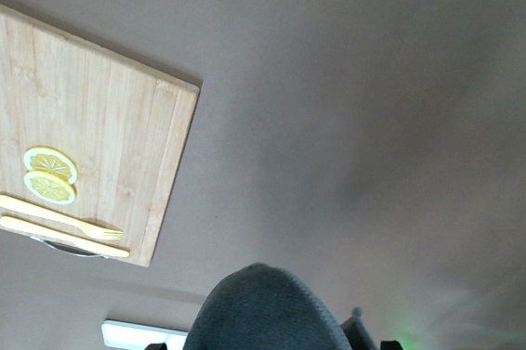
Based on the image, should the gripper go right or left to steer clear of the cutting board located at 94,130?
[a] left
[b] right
b
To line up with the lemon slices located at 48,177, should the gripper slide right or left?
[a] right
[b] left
b
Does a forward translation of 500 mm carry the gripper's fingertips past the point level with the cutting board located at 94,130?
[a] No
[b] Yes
b
